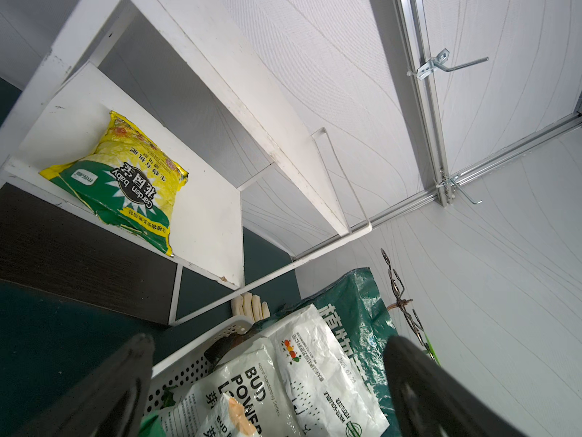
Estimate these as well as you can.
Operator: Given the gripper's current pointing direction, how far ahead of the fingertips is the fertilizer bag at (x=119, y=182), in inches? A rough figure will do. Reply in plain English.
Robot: The along-axis distance from the fingertips to the fertilizer bag at (x=119, y=182) works out to 6 in.
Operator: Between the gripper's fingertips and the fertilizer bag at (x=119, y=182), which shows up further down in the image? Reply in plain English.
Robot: The gripper's fingertips are further down in the image.
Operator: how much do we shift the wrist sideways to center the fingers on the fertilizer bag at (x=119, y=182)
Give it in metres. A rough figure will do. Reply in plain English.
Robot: In the left-right direction, the fertilizer bag at (x=119, y=182) is displaced from the claw by 0.14 m to the left.
